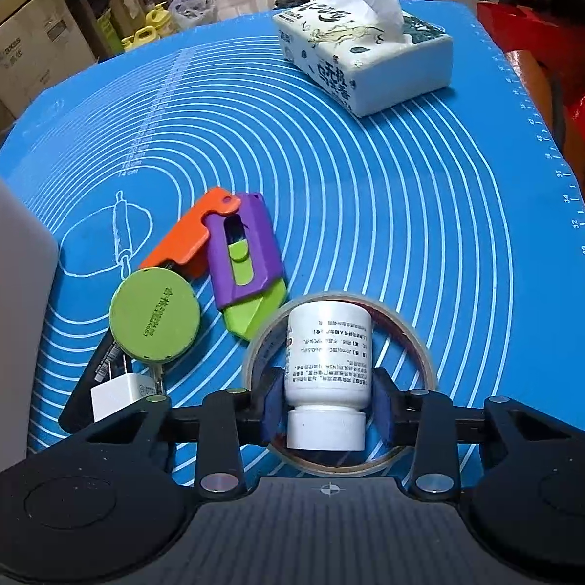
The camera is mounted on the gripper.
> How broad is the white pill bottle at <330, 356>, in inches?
About 1.2in
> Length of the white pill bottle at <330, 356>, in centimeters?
About 5.5cm
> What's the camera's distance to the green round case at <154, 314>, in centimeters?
About 16.7cm
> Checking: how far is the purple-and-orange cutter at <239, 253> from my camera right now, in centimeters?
About 19.0cm
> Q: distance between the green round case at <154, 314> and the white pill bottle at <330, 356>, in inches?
About 3.8in
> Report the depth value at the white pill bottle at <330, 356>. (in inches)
About 5.0in
